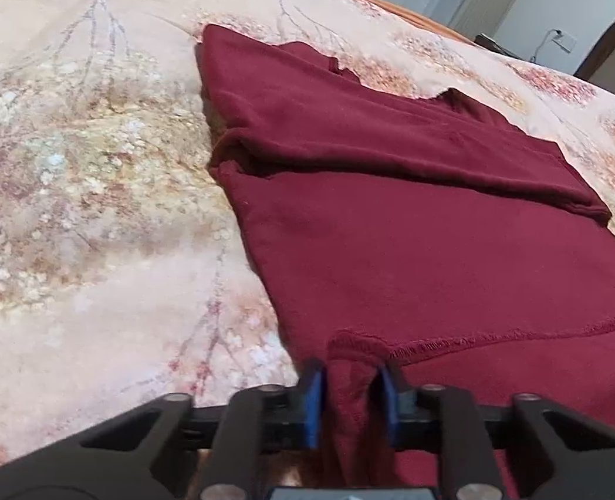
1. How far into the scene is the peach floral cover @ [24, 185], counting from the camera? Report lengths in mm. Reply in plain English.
Estimated at 165 mm.
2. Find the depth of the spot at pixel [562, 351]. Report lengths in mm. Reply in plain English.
Around 215 mm.
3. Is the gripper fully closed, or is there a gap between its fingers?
Partly open, with fabric between its fingers.
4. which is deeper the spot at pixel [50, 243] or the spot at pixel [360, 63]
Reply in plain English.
Farther: the spot at pixel [360, 63]
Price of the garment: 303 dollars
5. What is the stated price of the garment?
303 dollars
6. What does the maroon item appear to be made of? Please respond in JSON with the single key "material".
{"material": "fabric"}
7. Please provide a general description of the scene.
A maroon garment lies partly folded on a surface covered with pale, floral-patterned fabric. A black gripper is positioned at the bottom of the view, with part of the garment between its fingers. A light-coloured wall with an electrical outlet is visible in the background.
